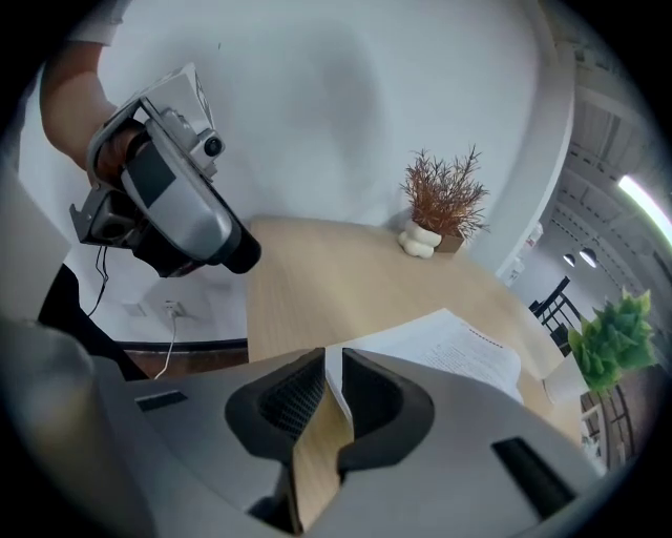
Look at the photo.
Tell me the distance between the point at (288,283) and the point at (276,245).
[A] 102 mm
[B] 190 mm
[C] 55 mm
A
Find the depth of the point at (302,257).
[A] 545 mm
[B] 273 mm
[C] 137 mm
B
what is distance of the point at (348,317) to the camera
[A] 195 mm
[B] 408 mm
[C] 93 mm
A
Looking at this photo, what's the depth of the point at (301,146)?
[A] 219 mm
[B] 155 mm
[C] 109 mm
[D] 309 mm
D
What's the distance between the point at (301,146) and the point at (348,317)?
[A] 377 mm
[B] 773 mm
A
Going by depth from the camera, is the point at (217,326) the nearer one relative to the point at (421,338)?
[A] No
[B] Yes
A
